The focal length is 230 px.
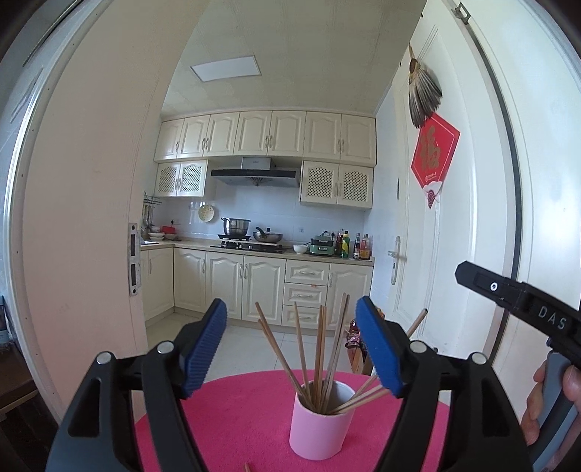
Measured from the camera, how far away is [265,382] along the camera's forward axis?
39.8 cm

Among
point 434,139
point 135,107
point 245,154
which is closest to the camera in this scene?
point 135,107

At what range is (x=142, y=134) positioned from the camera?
1.132ft

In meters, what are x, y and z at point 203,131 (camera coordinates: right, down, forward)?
(-0.991, -1.204, 2.302)

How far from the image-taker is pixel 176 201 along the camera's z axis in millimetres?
2704

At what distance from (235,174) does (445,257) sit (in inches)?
81.81

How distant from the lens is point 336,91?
5.900 ft

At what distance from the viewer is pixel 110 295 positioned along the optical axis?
0.297 metres

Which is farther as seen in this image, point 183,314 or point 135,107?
point 183,314

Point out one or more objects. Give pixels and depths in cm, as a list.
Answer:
- pink cup (320,425): 19.7 cm
- pink tablecloth (243,413): 29.8 cm

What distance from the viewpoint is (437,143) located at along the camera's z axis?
66.7cm

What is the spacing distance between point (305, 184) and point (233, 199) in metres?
0.883

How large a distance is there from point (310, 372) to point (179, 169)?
105.10 inches

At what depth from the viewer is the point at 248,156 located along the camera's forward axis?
2.294 m

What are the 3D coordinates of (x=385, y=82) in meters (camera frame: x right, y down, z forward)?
(0.806, -1.309, 1.499)

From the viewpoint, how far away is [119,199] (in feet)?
1.032

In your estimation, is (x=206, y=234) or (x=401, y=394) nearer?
(x=401, y=394)

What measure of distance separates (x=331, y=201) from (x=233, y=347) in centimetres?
167.2
